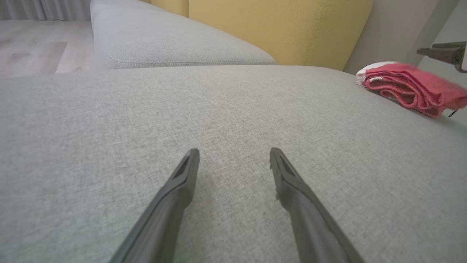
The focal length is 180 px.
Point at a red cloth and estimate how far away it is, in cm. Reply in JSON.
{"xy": [422, 91], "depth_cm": 27.4}
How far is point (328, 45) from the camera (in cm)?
60.6
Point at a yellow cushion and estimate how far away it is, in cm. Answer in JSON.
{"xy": [305, 30], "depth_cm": 60.6}
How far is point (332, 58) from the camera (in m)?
0.650
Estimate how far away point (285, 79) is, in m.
0.381
